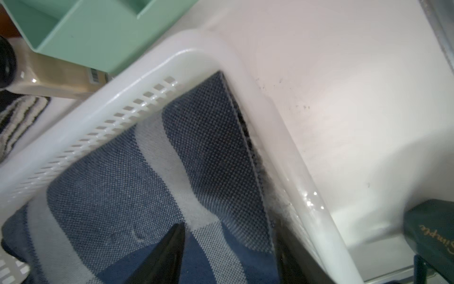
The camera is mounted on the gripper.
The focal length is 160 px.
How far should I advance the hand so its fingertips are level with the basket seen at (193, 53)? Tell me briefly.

Close to 5.5 centimeters.

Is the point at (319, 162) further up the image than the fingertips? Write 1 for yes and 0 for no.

1.

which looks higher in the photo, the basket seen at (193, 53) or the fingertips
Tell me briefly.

In the photo, the basket seen at (193, 53) appears higher than the fingertips.

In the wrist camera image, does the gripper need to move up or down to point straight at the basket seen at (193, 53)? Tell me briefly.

Looks like up.

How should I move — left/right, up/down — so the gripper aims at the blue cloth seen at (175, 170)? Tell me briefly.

It needs 4.2 centimeters left and 1.1 centimeters up.

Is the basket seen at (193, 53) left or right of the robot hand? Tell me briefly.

My answer: left.

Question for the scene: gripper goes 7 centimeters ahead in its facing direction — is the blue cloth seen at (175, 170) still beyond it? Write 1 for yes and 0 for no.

0

